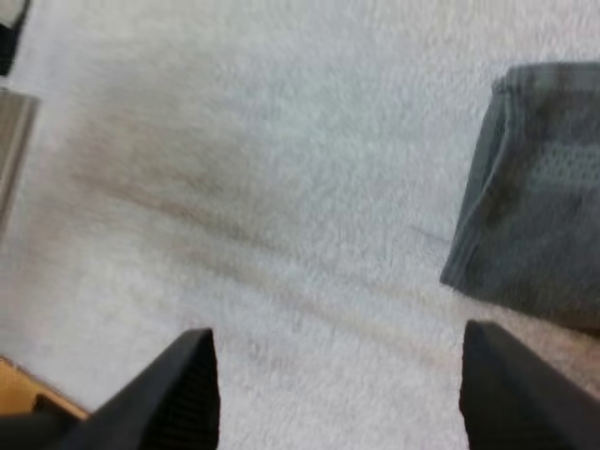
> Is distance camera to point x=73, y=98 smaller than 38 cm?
no
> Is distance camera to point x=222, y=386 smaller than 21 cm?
no
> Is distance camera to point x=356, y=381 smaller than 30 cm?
no
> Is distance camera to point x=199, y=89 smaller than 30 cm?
no
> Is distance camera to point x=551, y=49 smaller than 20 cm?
no
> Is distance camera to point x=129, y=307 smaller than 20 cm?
no
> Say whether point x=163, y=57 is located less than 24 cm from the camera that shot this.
no
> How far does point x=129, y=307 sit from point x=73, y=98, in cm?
roughly 23.8 cm
